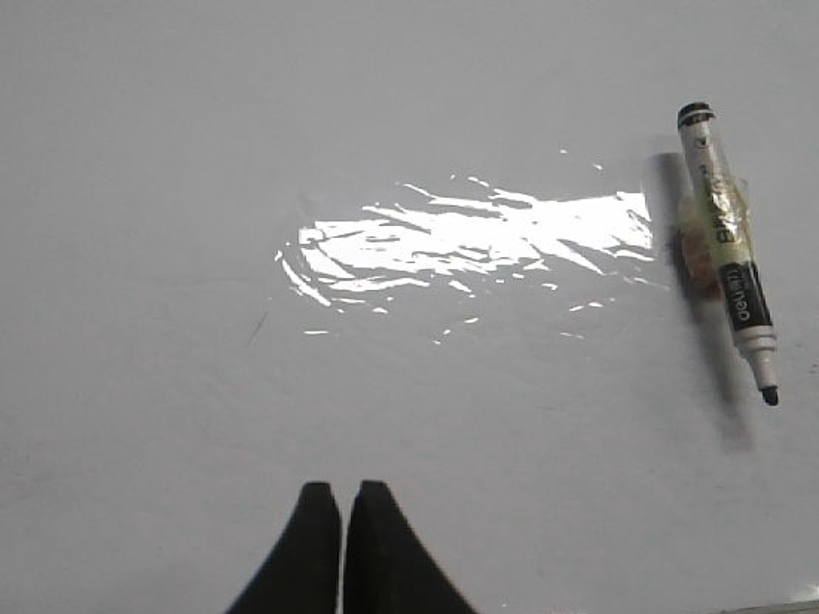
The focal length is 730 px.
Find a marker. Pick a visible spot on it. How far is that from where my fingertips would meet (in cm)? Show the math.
Where the fingertips would meet: pixel (341, 535), depth ≈ 11.6 cm
Marker: pixel (721, 201), depth ≈ 28.4 cm
Forward = object depth - fingertip depth = 28.4 - 11.6 = 16.8 cm
Right of the fingertips ≈ 14.5 cm
Down from the fingertips ≈ -8.1 cm
Straight-line distance = √(forward² + right² + down²) = √(16.8² + 14.5² + (-8.1)²) = 23.6 cm
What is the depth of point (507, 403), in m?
0.30
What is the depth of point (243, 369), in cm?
30.1
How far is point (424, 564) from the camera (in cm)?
8.8
